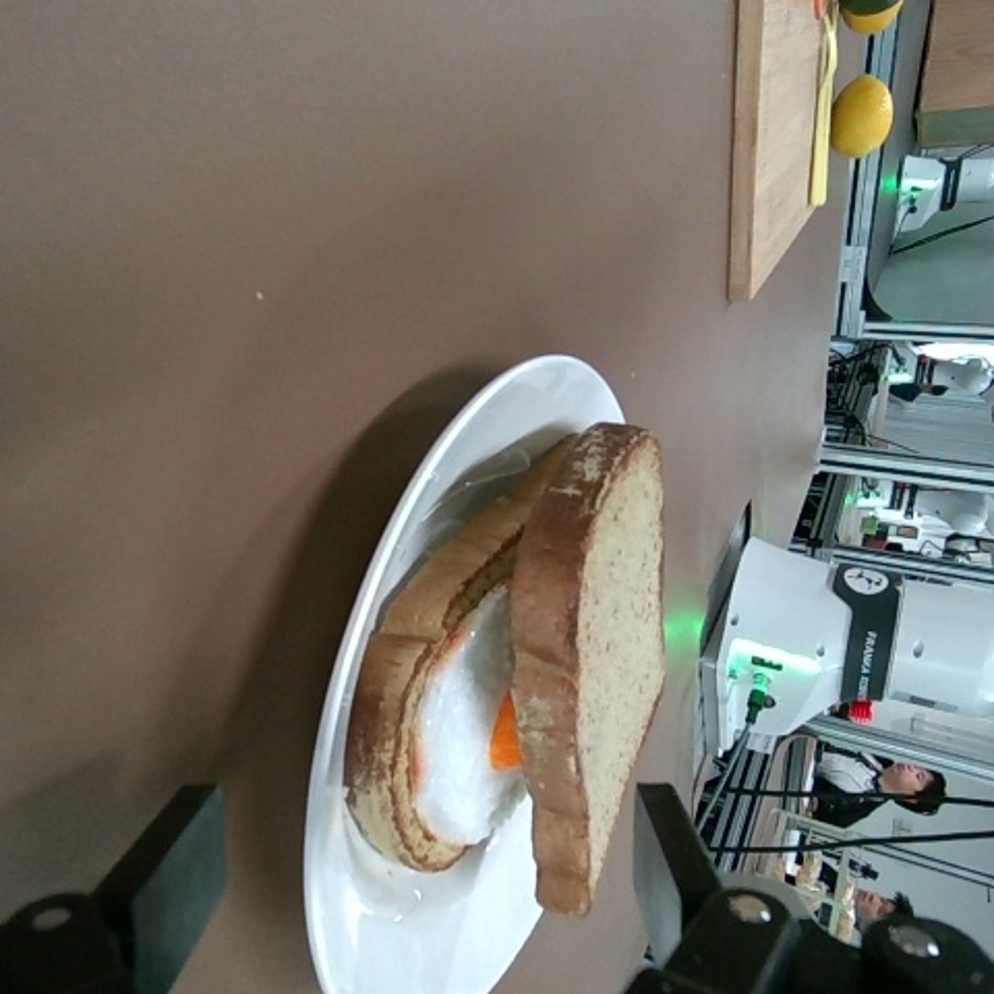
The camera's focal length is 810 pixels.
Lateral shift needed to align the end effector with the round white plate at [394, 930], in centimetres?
left: 1.6 centimetres
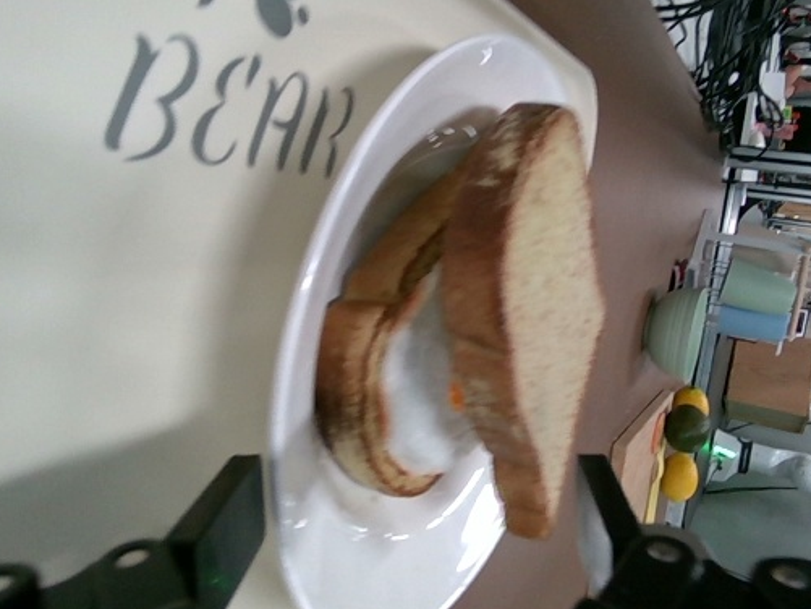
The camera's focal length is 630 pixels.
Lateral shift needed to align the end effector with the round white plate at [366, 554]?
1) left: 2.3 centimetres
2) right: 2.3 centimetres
1)
